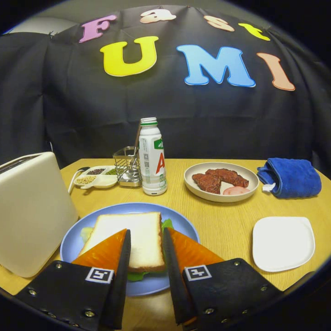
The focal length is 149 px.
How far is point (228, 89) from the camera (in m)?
0.483
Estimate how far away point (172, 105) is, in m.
0.570
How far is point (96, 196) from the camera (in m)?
0.369
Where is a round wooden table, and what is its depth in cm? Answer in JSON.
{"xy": [216, 221], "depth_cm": 24.0}
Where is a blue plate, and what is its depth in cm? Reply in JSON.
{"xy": [124, 209], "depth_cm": 27.2}
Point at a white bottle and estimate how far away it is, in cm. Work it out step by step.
Pixel: (151, 158)
Edges: (138, 157), (164, 155)
Span in the image = sqrt((164 - 138)^2 + (157 - 155)^2) = 26 px
Real span: about 5.7 cm
Distance from the camera = focal length * real span / span in the image = 149 * 5.7 / 26 = 32.7 cm
